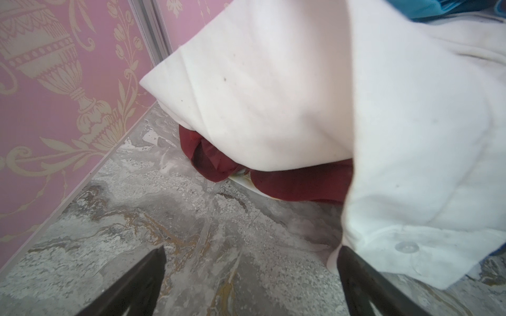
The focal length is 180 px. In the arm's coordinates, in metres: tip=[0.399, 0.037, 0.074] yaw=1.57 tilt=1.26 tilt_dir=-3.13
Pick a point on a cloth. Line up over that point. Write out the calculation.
Cloth: pixel (278, 101)
Where the gripper would land: (251, 286)
Gap right in the picture: about 0.017 m
Gap up in the picture: about 0.058 m
Picture right, in the arm's axes = (cos(yaw), sin(yaw)) = (cos(1.57), sin(1.57)) = (0.001, 1.000)
Picture up, in the arm's axes = (-sin(yaw), cos(yaw)) = (-1.000, 0.001)
Move = gap right * picture right + gap up * picture up = 0.017 * (0.001, 1.000) + 0.058 * (-1.000, 0.001) = (-0.058, 0.017) m
Target = tip + move = (0.399, 0.037) + (-0.058, 0.017) = (0.341, 0.054) m
Distance to move = sqrt((-0.058)^2 + 0.017^2) = 0.060 m
Lined up before the move (within 0.02 m)? 0.060 >= 0.02, so no
